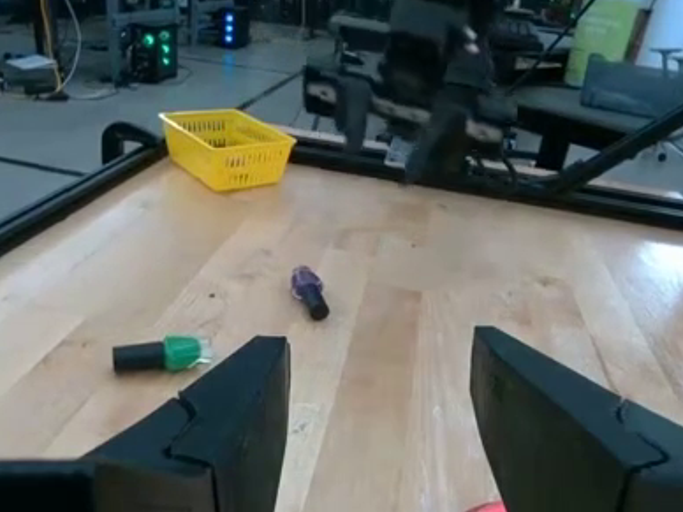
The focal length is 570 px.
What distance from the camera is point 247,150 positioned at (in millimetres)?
633

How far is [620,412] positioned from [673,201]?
0.804m

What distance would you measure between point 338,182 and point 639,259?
1.167 feet

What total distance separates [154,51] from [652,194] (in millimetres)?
4047

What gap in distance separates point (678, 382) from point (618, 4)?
998mm

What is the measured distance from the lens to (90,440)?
12.11 inches

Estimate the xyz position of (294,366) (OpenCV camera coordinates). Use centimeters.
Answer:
(-3.2, 7.5, 38.6)

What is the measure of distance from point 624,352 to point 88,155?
3.066 metres

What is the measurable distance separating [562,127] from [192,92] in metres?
3.603

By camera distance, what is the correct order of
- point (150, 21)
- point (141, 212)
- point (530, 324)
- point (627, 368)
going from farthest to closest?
point (150, 21) → point (141, 212) → point (530, 324) → point (627, 368)

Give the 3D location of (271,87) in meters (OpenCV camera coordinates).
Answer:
(-0.528, -1.271, 4.245)

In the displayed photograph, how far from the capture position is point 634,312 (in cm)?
51.5

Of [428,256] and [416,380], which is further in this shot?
[428,256]

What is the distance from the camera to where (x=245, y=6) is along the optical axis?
4.784m

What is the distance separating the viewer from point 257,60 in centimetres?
468.9

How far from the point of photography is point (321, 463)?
31.5cm

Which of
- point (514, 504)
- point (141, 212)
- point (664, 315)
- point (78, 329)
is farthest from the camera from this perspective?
point (141, 212)

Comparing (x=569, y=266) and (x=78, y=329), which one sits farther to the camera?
(x=569, y=266)

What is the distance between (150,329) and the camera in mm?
402

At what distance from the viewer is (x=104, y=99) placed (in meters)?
3.989

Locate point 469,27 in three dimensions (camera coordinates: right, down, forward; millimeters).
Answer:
(101, -182, 452)

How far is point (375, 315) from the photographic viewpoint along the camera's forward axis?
1.496 feet

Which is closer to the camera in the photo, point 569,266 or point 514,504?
point 514,504
